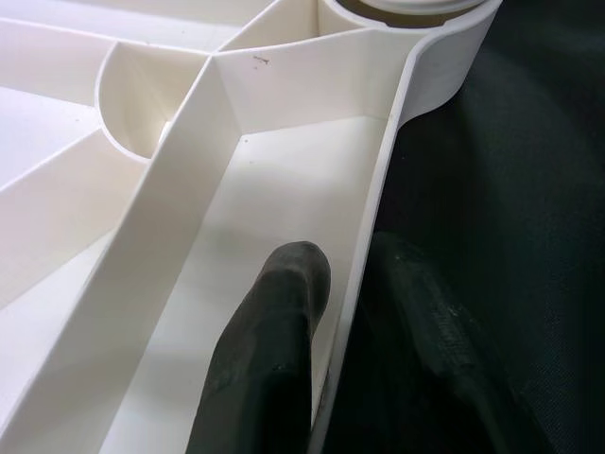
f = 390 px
Does the spot at <194, 361> sit beyond the 0.2 meters mark from the camera? Yes or no? -> No
Checking: how far is the spot at <77, 423> from my camera right now? Report lengths in m. Leave out the unit. -> 0.101
Pick the nearer of the spot at <568, 304> and the spot at <48, 195>. -> spot at <568, 304>
please estimate depth for the spot at <55, 216>
Report lengths in m. Leave out the unit. -> 0.133
Checking: how far is the spot at <44, 358> from the spot at <55, 216>? Report lengths in m. Leave out the unit. -> 0.059
How far does the camera sit from the spot at <228, 369>? Report lengths in m. Leave out the unit. -> 0.060
Distance of the spot at <44, 358> from the lens? Report lengths in m. Leave out the unit. -> 0.092
Based on this photo, what's the distance between the spot at <228, 369> and the spot at <568, 304>? Report lengths in m. Leave out the unit. -> 0.101
